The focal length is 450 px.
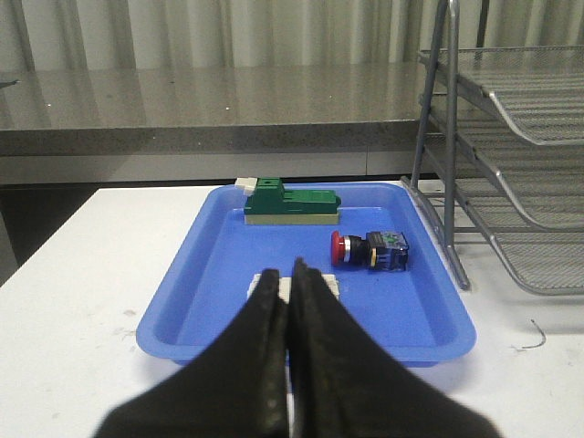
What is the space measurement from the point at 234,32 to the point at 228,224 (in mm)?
772

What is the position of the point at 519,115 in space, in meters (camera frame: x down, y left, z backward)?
(-0.077, -0.210, -0.418)

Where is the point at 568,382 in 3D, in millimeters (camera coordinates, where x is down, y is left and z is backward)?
(133, -199, -326)

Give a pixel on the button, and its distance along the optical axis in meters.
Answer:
(369, 251), 0.456 meters

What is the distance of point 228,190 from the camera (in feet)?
1.962

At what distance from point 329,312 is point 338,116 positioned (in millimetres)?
618

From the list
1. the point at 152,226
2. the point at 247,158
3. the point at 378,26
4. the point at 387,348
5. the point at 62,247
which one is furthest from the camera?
the point at 378,26

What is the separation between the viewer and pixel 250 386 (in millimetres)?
66

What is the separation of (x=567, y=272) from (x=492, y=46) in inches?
37.25

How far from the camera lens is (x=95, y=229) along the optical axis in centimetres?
57.1

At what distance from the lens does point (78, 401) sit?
1.065 ft

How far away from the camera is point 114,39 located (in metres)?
1.224

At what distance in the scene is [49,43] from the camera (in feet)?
4.040

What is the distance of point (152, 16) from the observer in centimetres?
117.4

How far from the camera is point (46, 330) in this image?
0.395 meters

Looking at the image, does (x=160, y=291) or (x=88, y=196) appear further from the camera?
(x=88, y=196)

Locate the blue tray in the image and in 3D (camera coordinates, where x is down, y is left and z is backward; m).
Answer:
[220, 265], at (0.072, 0.078, -0.479)

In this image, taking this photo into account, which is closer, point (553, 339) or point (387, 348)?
point (387, 348)

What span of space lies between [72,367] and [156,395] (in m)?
0.346
